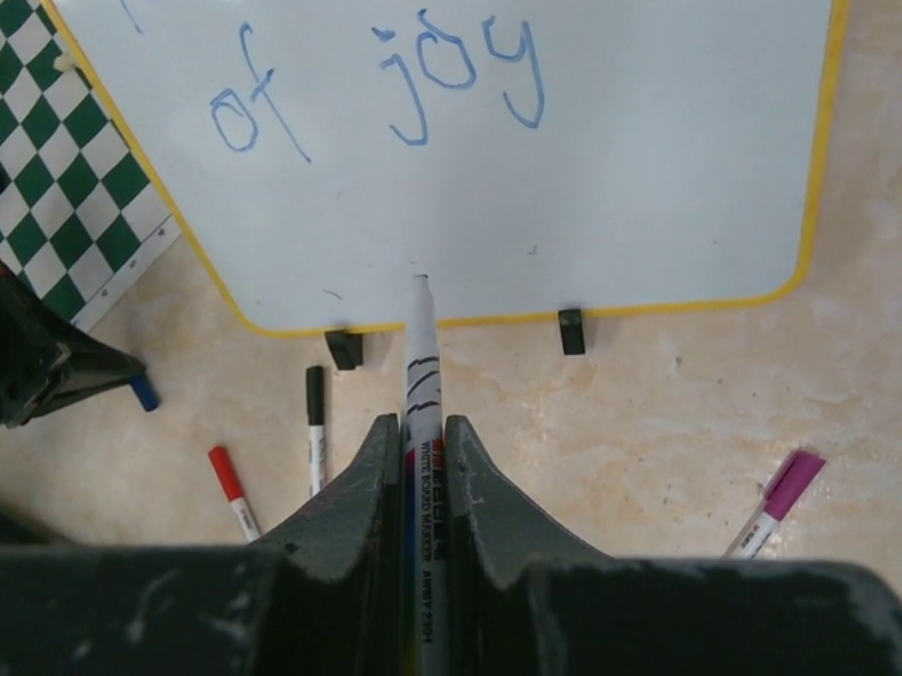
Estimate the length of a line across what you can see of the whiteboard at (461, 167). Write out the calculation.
Physical size ~ 34.9 cm
Endpoints: (148, 167), (820, 167)
Size in the image = 820 - 148 = 672 px
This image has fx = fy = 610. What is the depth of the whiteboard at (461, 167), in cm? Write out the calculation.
Distance from the camera = focal length * physical size / size in the image = 610 * 34.9 / 672 = 31.7 cm
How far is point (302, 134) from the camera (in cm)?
31.4
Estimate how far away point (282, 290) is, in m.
0.395
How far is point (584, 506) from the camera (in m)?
0.376
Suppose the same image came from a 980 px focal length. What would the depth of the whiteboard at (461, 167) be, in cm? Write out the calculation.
Distance from the camera = focal length * physical size / size in the image = 980 * 34.9 / 672 = 50.9 cm
